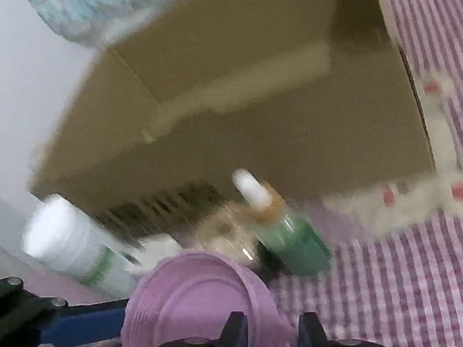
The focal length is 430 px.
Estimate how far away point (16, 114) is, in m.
0.89
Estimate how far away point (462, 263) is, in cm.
23.9
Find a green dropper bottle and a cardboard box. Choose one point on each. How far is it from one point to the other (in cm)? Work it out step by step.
Green dropper bottle: pixel (283, 231), depth ~ 24.5 cm
Cardboard box: pixel (150, 114), depth ~ 48.4 cm
Difference in the image plane ~ 20.1 cm
Depth difference = 48.4 - 24.5 = 23.9 cm
Total distance = sqrt(difference in the image plane**2 + depth difference**2) = sqrt(20.1**2 + 23.9**2) = 31.2 cm
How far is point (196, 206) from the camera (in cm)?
32.9
